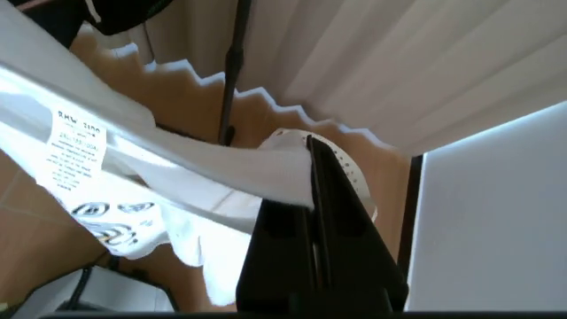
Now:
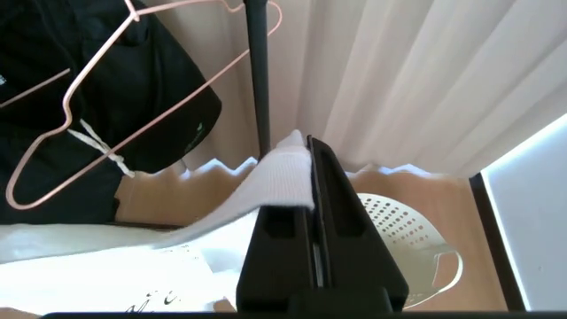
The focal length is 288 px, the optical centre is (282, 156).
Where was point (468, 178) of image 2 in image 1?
[411, 156]
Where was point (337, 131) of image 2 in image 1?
[314, 71]
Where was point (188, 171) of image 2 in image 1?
[154, 63]
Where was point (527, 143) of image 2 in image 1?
[469, 140]
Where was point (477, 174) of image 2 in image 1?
[420, 155]
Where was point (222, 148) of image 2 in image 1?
[196, 50]
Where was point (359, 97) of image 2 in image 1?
[345, 41]
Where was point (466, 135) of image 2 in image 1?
[424, 115]
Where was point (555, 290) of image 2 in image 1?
[436, 260]
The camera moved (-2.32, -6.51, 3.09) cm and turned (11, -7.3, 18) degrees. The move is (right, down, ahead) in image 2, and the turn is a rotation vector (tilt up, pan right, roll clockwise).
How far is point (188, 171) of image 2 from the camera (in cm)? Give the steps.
In image 1: (154, 63)
Lens distortion: small
Without the rotation = (154, 63) rotated by (-11, 7.3, -18) degrees = (186, 158)
Parallax in y = 158 − 171 = -13 px
Pixels from centre = 158 − 156 = 2 px
Depth = (focal length × move down − pixels from centre × move ahead) ÷ parallax = (288 × (-6.51) − 2 × 3.09) ÷ (-13) = (-1874.88 − 6.18) ÷ (-13) = -1881.06 ÷ (-13) = 144.7 cm
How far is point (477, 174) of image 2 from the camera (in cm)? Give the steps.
In image 1: (420, 155)
Lens distortion: small
Without the rotation = (420, 155) rotated by (-11, 7.3, -18) degrees = (469, 160)
Parallax in y = 160 − 174 = -14 px
Pixels from centre = 160 − 156 = 4 px
Depth = (focal length × move down − pixels from centre × move ahead) ÷ parallax = (288 × (-6.51) − 4 × 3.09) ÷ (-14) = (-1874.88 − 12.36) ÷ (-14) = -1887.24 ÷ (-14) = 134.8 cm
